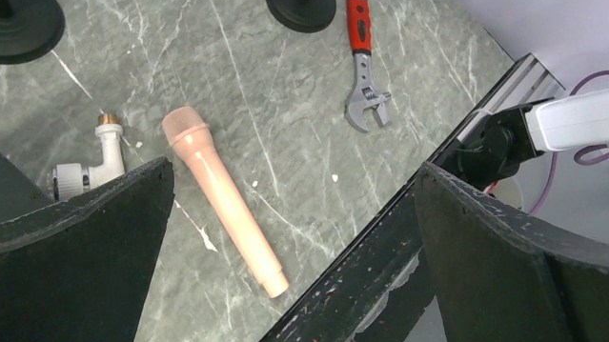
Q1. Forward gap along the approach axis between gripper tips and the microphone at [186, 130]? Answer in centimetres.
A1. About 19.3cm.

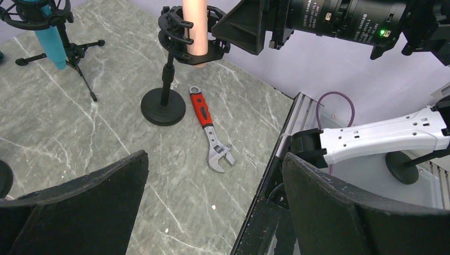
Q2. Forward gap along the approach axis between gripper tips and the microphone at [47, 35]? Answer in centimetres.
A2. About 28.3cm.

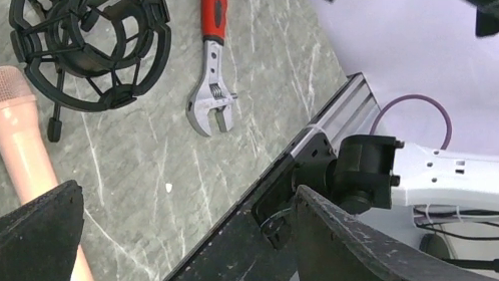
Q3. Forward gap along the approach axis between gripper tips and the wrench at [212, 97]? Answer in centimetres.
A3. About 28.9cm.

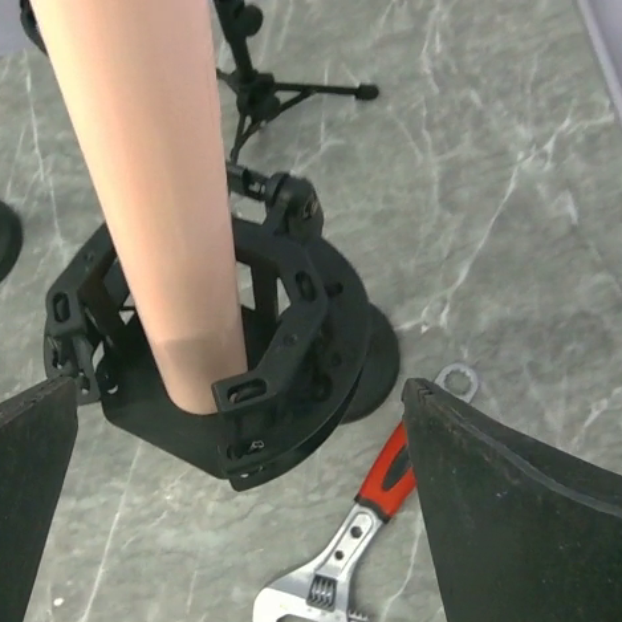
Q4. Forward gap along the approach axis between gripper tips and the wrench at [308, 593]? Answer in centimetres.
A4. About 3.1cm.

